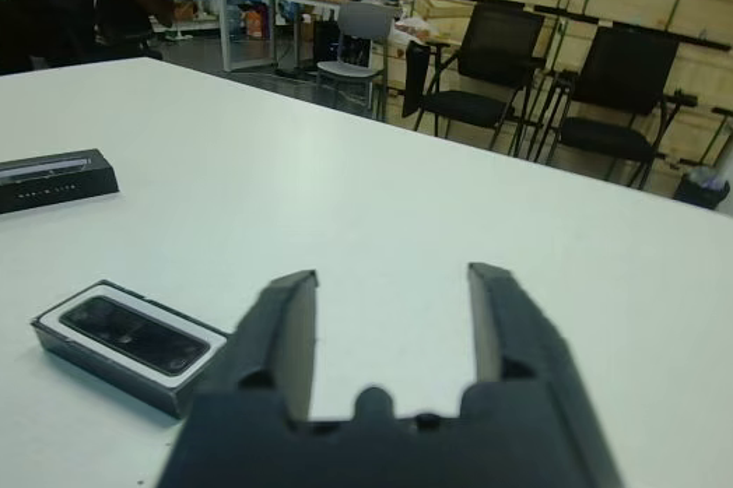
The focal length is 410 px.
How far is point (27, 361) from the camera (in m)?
0.23
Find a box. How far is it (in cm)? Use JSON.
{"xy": [150, 350], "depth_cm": 22.7}
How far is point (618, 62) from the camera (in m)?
2.17
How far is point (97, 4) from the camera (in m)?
1.80
